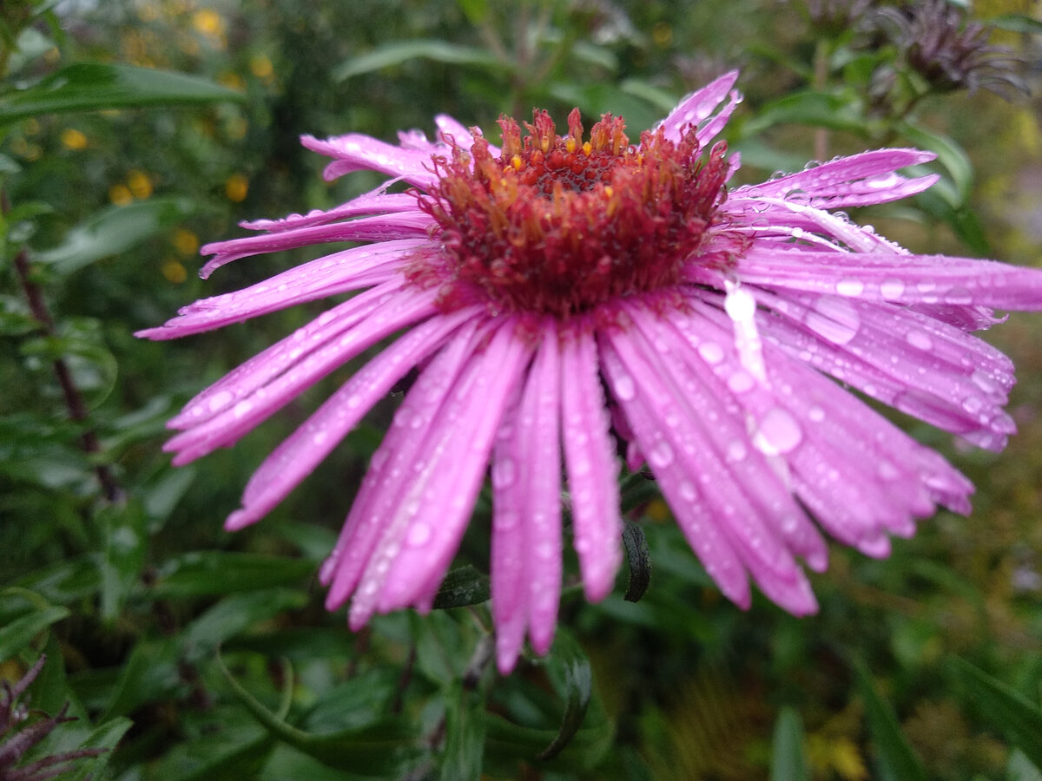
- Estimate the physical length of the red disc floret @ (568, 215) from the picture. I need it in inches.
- Around 0.6 inches, longest side.
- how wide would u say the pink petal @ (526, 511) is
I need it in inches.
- Around 0.1 inches across.
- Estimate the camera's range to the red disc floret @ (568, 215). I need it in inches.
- Maybe 1.5 inches.
